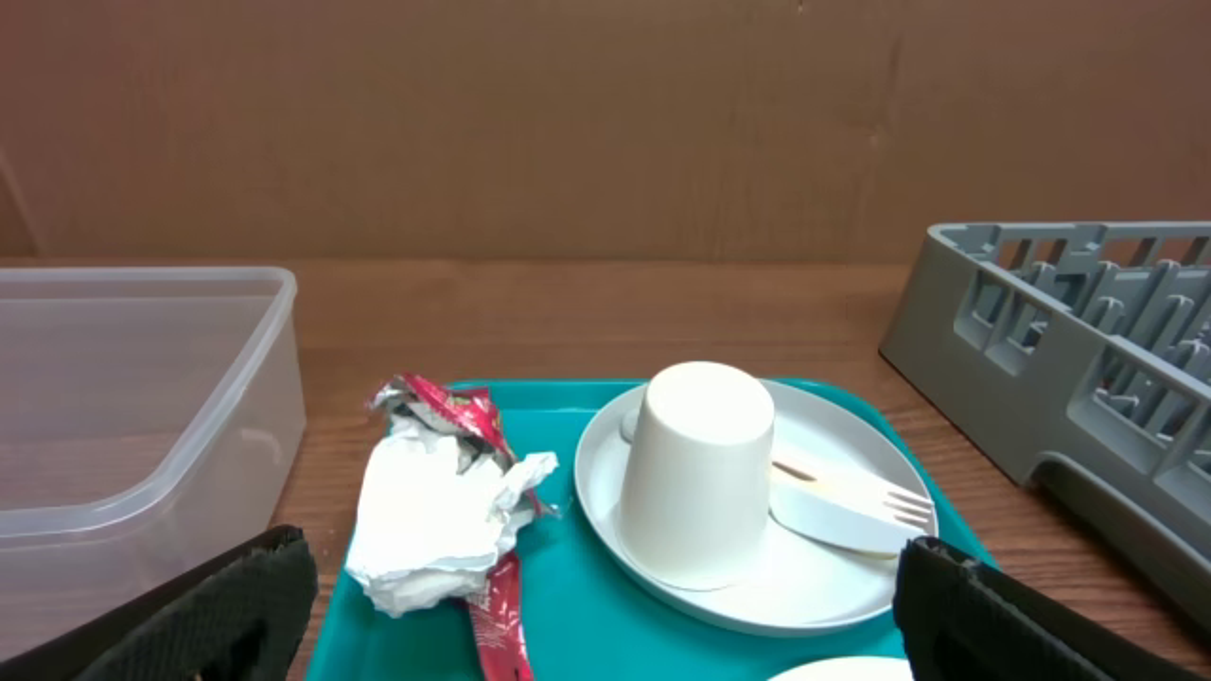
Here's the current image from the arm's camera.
max dimension of the cup = 0.101 m
the cup width = 0.062 m
lens-to-cup distance = 0.255 m
